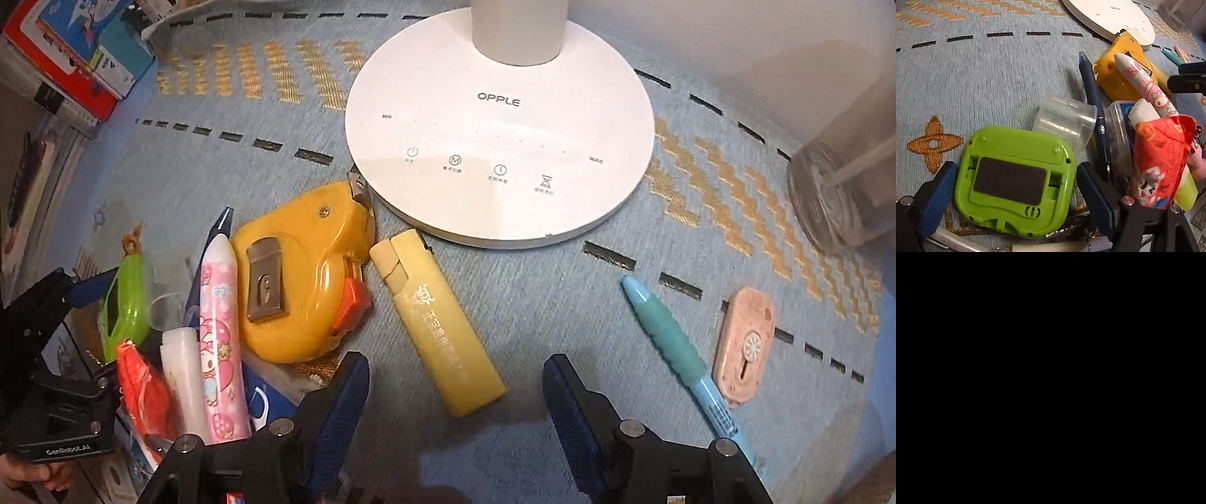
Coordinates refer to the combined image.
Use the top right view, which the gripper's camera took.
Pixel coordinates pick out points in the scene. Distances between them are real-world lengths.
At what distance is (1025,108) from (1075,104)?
41 mm

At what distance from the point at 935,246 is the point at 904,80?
140 mm

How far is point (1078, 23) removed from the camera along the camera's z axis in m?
0.196

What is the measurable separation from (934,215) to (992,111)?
8.6 cm

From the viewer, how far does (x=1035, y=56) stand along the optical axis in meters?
0.160

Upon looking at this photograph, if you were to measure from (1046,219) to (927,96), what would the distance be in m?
0.126

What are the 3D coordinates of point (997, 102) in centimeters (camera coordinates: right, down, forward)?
(-4.1, -1.8, 13.5)

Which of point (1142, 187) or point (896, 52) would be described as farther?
point (896, 52)

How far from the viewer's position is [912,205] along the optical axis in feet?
0.188

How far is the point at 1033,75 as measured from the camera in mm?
152

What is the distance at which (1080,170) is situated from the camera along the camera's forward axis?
0.107m

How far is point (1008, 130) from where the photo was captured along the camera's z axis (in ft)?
0.343

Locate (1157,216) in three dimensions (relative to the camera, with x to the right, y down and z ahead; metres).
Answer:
(0.053, 0.043, 0.068)

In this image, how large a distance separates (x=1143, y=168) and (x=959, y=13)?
226 mm

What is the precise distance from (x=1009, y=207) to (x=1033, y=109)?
0.255 feet

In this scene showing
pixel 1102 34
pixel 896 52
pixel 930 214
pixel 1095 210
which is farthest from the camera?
pixel 1102 34

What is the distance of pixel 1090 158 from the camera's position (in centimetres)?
14.2

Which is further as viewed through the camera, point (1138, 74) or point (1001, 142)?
point (1138, 74)

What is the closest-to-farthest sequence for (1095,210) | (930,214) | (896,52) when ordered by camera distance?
1. (930,214)
2. (1095,210)
3. (896,52)

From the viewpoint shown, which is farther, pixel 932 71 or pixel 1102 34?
pixel 1102 34

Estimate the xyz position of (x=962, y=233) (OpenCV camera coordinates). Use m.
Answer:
(-0.056, 0.075, 0.097)

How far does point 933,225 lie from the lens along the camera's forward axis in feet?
0.210

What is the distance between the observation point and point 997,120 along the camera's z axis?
0.131m
